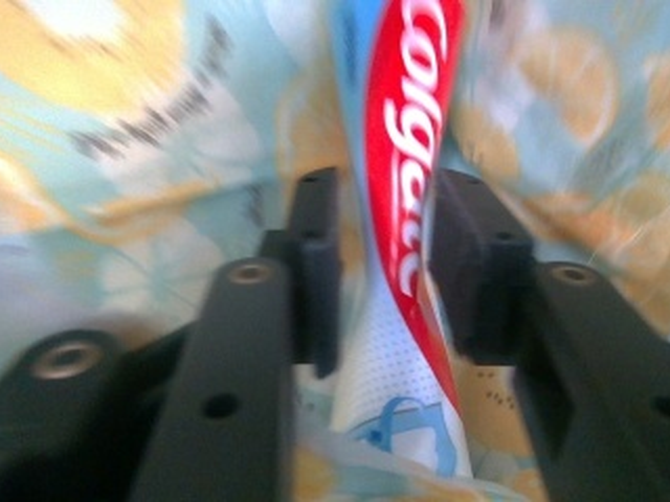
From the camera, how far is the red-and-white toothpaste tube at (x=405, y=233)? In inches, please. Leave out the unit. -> 3.9
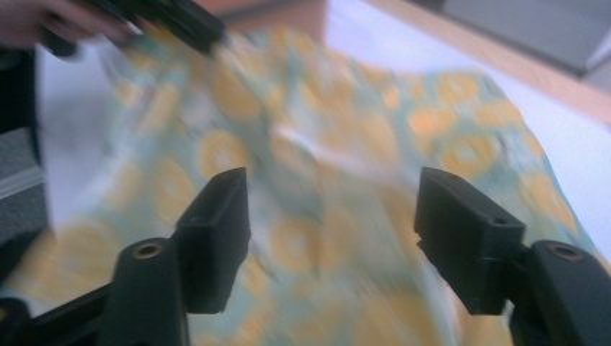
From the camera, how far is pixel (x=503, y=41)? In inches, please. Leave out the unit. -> 61.6
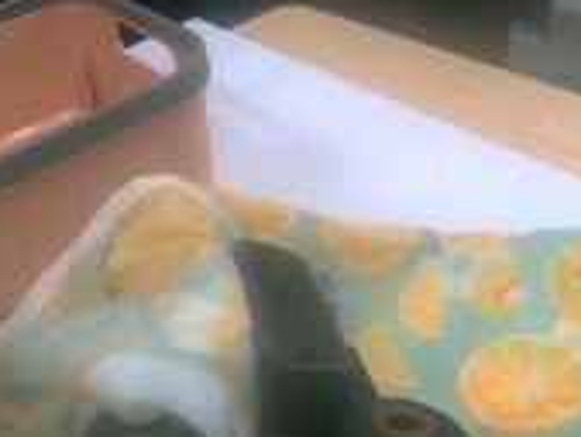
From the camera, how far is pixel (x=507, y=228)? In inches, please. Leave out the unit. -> 15.1
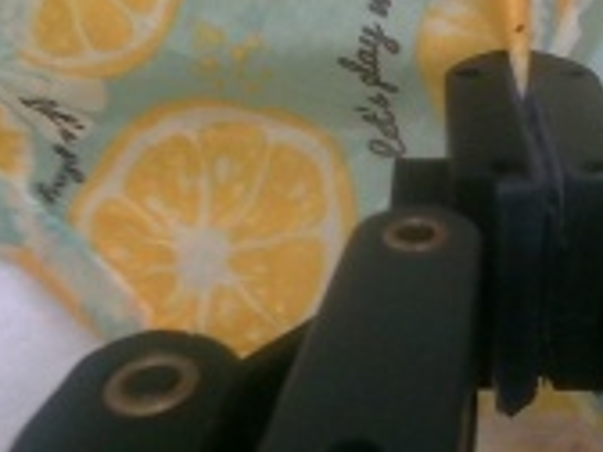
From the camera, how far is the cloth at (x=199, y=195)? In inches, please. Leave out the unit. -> 5.7
